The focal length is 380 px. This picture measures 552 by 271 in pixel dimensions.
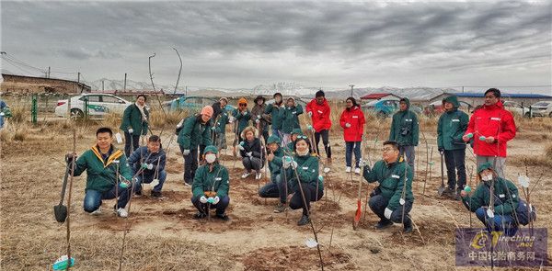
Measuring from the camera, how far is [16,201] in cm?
438

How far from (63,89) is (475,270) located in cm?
4058

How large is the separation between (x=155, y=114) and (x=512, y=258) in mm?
12517

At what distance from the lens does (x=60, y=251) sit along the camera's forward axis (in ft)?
9.70

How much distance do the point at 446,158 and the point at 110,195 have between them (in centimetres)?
429

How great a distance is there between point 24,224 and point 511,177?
23.4ft

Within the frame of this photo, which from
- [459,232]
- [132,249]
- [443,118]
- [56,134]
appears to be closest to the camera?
[132,249]

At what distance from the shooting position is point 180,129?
5.68m

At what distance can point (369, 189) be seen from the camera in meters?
5.75

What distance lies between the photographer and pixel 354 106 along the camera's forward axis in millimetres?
6652

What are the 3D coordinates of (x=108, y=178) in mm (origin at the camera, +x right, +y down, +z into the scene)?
(-1739, 448, 3920)

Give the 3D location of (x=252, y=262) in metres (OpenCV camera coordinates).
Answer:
(-0.18, 0.98, 2.93)

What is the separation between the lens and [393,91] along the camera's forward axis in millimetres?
71562

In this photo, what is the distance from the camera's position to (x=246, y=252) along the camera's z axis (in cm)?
313

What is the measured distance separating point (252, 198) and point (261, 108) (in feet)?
11.1

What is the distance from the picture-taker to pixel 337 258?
3.04 meters

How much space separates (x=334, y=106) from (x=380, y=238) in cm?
1352

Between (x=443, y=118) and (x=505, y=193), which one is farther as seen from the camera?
(x=443, y=118)

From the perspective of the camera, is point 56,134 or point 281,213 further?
point 56,134

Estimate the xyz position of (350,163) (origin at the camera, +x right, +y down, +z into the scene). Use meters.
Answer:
(1.32, 0.50, 6.65)

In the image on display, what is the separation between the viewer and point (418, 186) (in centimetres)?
586

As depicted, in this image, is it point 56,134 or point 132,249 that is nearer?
point 132,249

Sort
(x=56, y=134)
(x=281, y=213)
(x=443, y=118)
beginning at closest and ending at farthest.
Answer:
(x=281, y=213), (x=443, y=118), (x=56, y=134)
